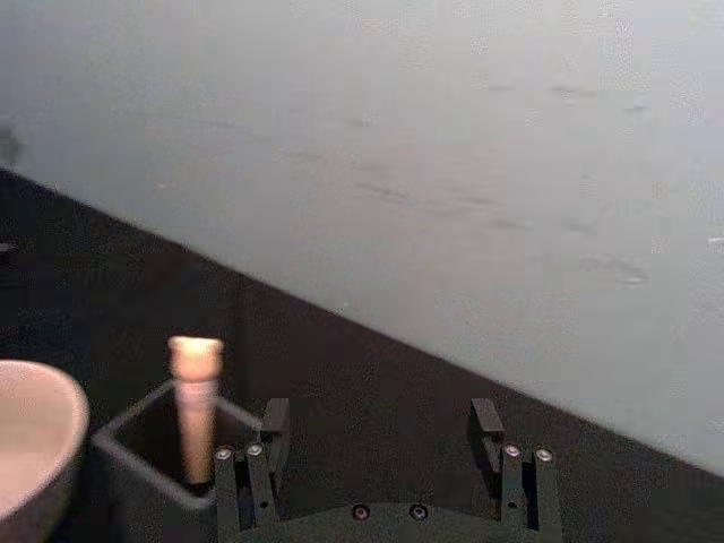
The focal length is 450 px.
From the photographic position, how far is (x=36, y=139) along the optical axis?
0.674 m

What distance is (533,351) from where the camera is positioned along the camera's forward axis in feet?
1.465

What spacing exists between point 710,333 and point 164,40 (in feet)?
2.033

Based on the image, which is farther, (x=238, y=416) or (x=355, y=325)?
(x=355, y=325)

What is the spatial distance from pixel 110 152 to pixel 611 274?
0.632 meters

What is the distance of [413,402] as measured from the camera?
42.4 centimetres

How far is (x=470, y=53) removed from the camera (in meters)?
0.371

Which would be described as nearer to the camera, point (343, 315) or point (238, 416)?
point (238, 416)

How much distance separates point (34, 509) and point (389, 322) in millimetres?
352

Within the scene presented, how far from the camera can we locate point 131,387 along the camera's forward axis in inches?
15.17

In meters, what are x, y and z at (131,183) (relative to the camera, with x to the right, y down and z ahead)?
(-0.317, -0.123, 0.617)

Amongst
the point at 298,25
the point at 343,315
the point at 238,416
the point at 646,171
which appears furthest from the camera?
the point at 343,315

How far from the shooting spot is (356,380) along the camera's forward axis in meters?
0.436

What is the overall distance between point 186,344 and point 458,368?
0.335 metres

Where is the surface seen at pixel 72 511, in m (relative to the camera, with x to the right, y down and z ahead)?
(-0.193, 0.162, 0.297)

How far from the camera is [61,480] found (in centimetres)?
25.1

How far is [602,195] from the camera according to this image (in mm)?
368

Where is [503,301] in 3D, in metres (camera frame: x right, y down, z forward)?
(0.144, 0.030, 0.441)

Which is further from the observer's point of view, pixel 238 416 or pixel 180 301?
pixel 180 301

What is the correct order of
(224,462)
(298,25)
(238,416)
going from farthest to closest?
(298,25) → (238,416) → (224,462)

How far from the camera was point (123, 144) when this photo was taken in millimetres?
594

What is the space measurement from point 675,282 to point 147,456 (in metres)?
0.409

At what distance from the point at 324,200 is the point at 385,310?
14.1 cm
